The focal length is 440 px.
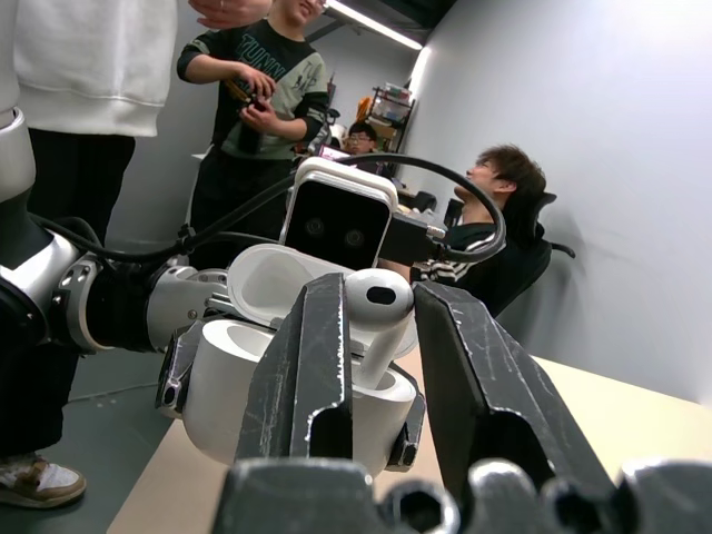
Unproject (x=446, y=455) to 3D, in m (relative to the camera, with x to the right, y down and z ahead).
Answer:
(0.015, 0.031, 0.071)

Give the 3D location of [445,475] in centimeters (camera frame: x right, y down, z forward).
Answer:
(1.5, 3.5, 7.2)

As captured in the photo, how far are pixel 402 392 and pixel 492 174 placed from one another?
127.3 cm

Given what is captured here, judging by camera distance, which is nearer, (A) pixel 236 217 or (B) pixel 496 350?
(B) pixel 496 350

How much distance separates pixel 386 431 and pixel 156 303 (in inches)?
7.42

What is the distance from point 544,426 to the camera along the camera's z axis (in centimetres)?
5.9

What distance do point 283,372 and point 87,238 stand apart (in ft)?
0.942

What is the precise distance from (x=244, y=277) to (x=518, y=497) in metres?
0.142

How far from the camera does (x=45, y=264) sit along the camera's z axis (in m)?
0.249

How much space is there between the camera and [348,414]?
0.197 feet

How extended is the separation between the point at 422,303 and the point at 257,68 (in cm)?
138.1

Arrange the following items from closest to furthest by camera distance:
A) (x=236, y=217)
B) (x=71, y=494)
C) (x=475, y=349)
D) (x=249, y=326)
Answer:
(x=475, y=349), (x=249, y=326), (x=236, y=217), (x=71, y=494)

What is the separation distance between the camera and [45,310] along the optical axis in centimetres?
24.9

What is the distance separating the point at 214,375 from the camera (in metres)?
0.110

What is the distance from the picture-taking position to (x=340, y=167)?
18.9 centimetres

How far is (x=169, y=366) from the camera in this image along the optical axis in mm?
129

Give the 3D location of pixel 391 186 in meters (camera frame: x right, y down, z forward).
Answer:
(0.017, -0.034, 0.192)

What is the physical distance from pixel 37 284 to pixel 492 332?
0.263 m

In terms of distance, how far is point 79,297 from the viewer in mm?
253

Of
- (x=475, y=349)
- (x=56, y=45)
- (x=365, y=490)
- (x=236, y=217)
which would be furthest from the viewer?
(x=56, y=45)

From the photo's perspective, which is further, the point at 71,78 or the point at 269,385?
the point at 71,78

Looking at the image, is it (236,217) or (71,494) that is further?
(71,494)

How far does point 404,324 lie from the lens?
10.4 cm
